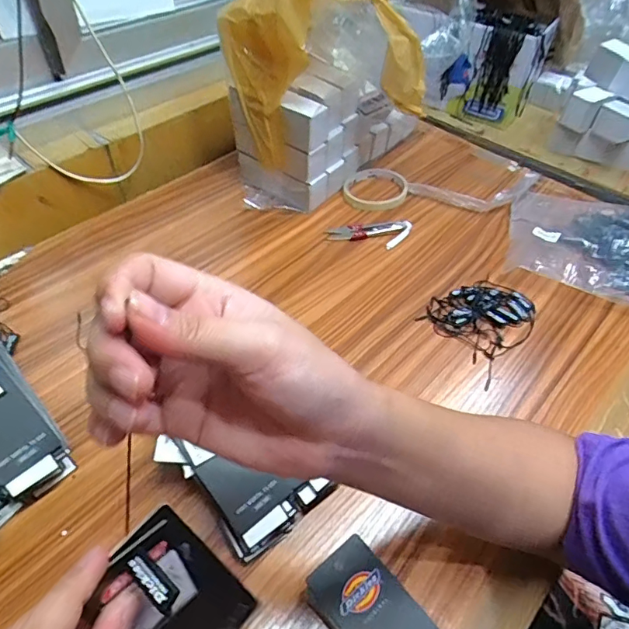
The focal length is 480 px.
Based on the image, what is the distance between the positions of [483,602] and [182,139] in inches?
24.91

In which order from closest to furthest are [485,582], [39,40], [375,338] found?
[485,582] < [375,338] < [39,40]

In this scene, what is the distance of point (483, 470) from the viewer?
0.262 meters

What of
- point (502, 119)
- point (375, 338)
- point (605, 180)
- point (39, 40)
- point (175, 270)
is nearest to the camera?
point (175, 270)

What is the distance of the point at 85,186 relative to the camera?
60.3cm

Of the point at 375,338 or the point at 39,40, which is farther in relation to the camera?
the point at 39,40

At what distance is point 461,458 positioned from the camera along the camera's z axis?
252 mm

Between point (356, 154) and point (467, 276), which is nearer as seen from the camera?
point (467, 276)

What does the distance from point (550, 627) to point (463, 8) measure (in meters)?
0.651

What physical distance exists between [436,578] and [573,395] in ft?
0.740

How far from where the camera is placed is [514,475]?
10.89 inches

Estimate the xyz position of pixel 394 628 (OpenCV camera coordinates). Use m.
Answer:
(0.053, 0.208, 0.316)

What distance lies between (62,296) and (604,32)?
1.070 m

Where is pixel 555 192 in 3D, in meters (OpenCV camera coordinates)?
(0.340, -0.171, 0.675)

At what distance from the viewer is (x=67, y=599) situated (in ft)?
0.550

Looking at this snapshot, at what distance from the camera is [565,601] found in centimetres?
39.8

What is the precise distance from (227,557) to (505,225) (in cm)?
49.9

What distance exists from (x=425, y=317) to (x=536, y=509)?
0.257m

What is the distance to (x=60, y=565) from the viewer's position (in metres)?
0.347

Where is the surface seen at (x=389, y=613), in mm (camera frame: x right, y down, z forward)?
(50, 201, 322)

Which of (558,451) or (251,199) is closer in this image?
(558,451)

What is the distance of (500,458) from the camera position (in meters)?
0.273

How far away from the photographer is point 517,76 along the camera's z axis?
2.523ft
